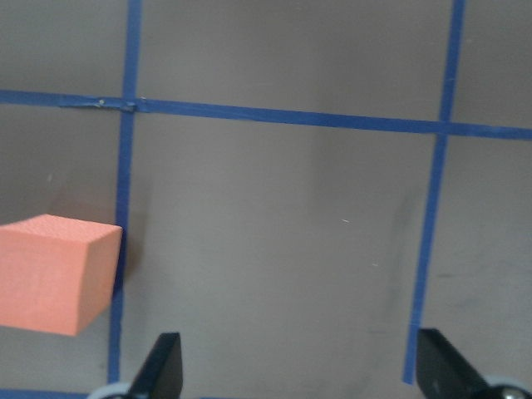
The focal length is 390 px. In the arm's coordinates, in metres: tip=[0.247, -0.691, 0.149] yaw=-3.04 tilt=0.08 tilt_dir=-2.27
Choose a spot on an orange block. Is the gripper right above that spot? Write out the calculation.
Orange block: pixel (58, 261)
Spot straight below the gripper: (273, 264)
Error right in the image ≈ -0.139 m
Error up in the image ≈ 0.020 m
Image right, in the arm's axes = (cos(yaw), sin(yaw)) = (cos(-3.04), sin(-3.04)) = (-0.995, -0.101)
Image up, in the arm's axes = (-sin(yaw), cos(yaw)) = (0.101, -0.995)
Move = error right × image right + error up × image up = -0.139 × (-0.995, -0.101) + 0.020 × (0.101, -0.995) = (0.140, -0.006) m
Target = tip + move = (0.247, -0.691) + (0.140, -0.006) = (0.387, -0.697) m
Distance to move = √(0.140² + (-0.006)²) = 0.140 m
Lined up (within 0.02 m)? 0.140 ≥ 0.02, so no
